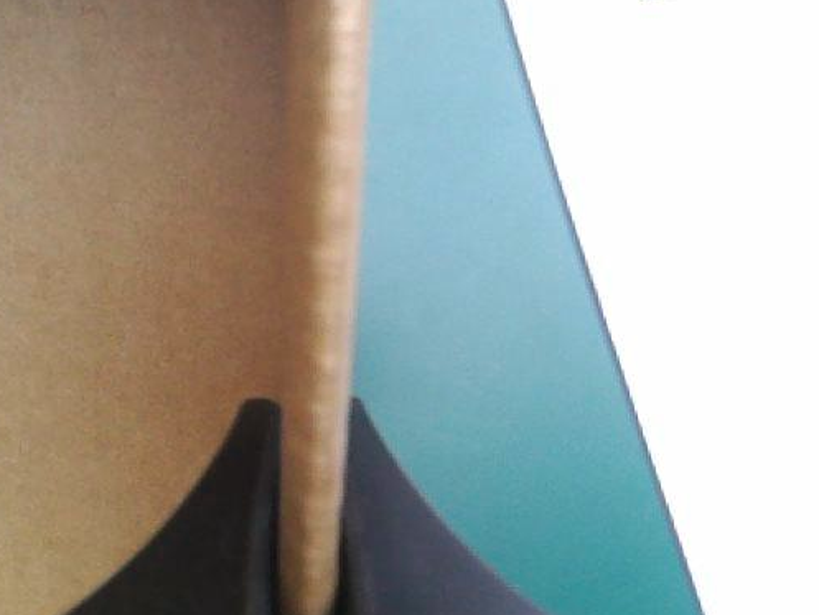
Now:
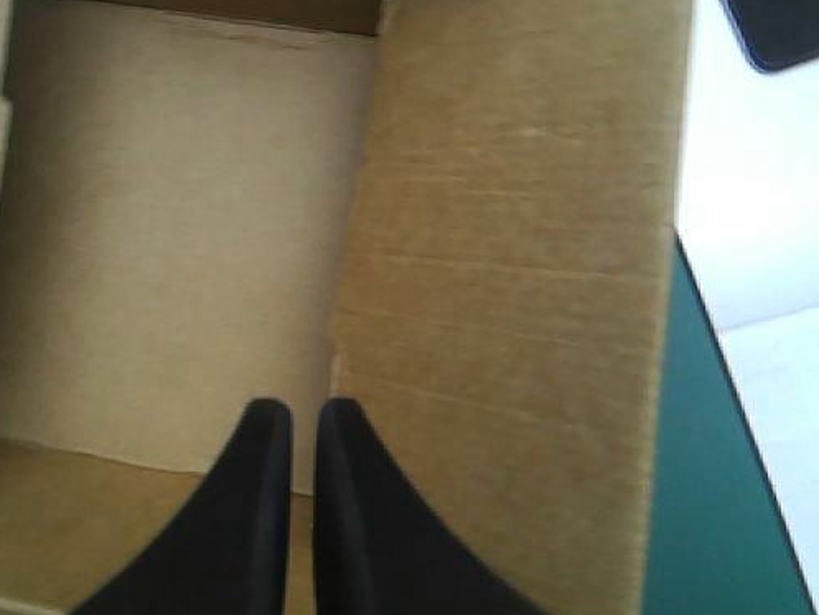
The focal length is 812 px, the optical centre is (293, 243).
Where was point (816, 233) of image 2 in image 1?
[697, 176]
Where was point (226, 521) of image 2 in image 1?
on the gripper
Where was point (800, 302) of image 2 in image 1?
[680, 255]
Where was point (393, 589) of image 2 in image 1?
on the gripper
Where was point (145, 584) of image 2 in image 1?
on the gripper
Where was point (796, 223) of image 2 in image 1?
[676, 166]
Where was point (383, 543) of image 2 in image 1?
on the gripper
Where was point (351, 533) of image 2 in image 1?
on the gripper
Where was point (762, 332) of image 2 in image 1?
[642, 291]
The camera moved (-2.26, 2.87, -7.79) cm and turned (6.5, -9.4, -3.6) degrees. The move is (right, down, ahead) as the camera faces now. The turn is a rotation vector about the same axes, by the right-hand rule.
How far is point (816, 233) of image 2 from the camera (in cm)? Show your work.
Match in image 1: (697, 176)
Lens distortion: small
With the camera's turn undone = (697, 176) rotated by (-6.5, 9.4, 3.6) degrees = (880, 299)
Shift in y = 299 - 233 = 66 px
Pixels from centre = 299 - 243 = 56 px
Depth = (focal length * move down - pixels from centre * move ahead) / shift = (812 * 2.87 - 56 * (-7.79)) / 66 = (2330.44 - (-436.24)) / 66 = 2766.68 / 66 = 41.9 cm
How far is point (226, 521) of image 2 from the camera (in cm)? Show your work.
Match in image 1: it moves with the camera, so can't triangulate
Depth by eye ~ 8.4 cm
